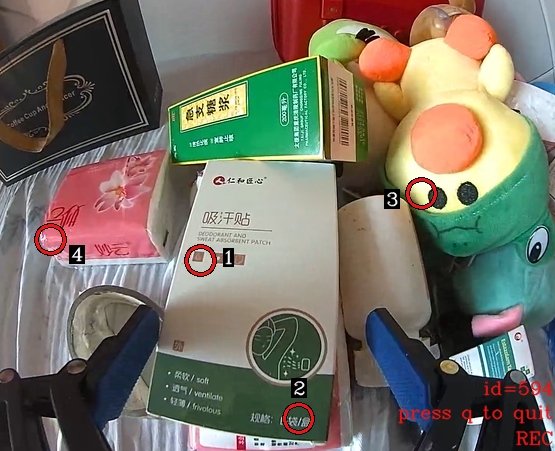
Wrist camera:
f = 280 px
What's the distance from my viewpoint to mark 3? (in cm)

15.1

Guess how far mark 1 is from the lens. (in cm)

12.5

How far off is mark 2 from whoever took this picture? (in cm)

8.7

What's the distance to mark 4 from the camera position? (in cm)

17.5

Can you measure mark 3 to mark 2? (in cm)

13.6

